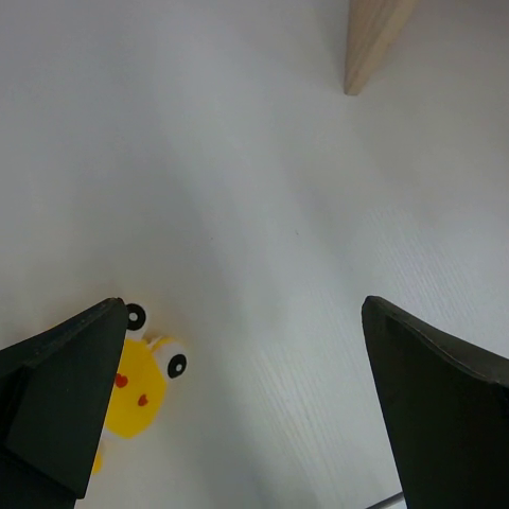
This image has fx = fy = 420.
- How far in the gripper's pointing direction does the yellow toy at (151, 363) lie beyond the fingertips in cm?
- About 7.8 cm.
- Need the left-right offset of the yellow toy at (151, 363) wrt the fingertips. Answer in cm.
- Left by 7.9 cm.
